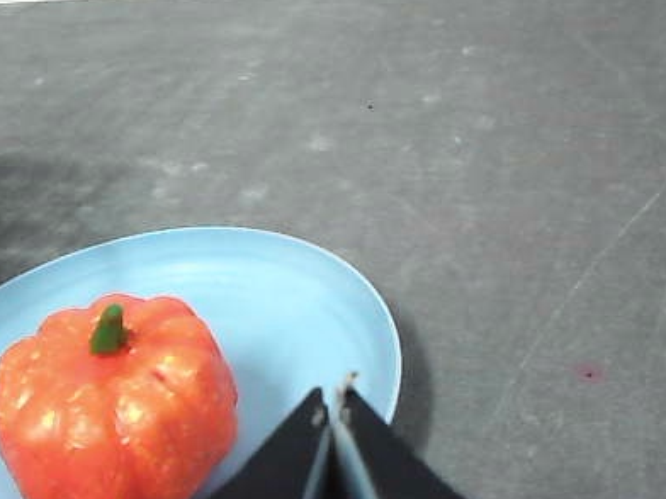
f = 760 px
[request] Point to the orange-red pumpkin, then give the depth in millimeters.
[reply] (112, 411), 226 mm
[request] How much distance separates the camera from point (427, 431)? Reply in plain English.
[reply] Roughly 276 mm.
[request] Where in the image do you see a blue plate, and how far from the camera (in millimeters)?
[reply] (270, 296), 340 mm
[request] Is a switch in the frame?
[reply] no
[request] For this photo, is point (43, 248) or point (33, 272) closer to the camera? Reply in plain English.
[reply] That would be point (33, 272).
